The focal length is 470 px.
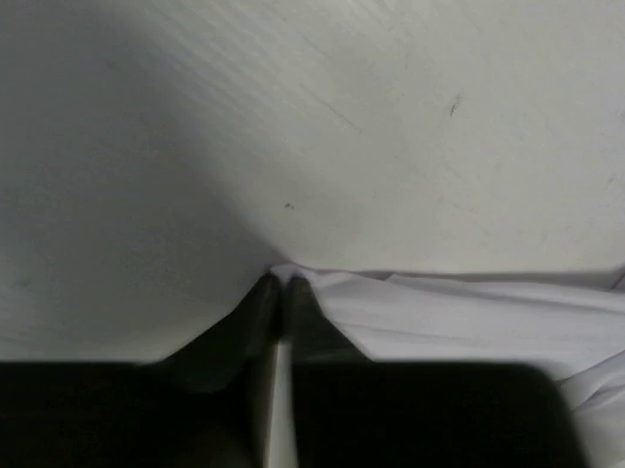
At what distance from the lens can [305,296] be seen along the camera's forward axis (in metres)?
0.122

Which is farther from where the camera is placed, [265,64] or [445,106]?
[445,106]

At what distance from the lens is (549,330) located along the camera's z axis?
0.210 metres

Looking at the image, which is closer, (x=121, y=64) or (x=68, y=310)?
(x=121, y=64)

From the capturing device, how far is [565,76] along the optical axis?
13.0 cm

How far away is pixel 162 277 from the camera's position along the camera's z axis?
0.448 feet

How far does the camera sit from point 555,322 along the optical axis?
20.6 centimetres

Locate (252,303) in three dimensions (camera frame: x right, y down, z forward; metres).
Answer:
(-0.015, 0.017, 0.116)

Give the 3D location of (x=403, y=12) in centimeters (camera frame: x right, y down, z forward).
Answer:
(2.1, -5.0, 10.5)

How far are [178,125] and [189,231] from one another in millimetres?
32

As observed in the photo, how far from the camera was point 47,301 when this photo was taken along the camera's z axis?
5.14 inches

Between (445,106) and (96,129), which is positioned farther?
(445,106)

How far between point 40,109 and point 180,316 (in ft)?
0.250

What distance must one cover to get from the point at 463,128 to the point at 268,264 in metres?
0.070

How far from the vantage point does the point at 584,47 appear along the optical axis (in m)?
0.126

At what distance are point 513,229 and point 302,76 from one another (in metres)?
0.101

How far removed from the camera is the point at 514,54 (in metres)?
0.121

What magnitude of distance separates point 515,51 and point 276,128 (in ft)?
0.213

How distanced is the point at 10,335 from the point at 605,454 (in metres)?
0.360

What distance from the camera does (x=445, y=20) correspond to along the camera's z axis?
0.110 m

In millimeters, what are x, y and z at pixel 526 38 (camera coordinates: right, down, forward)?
(54, -50, 119)
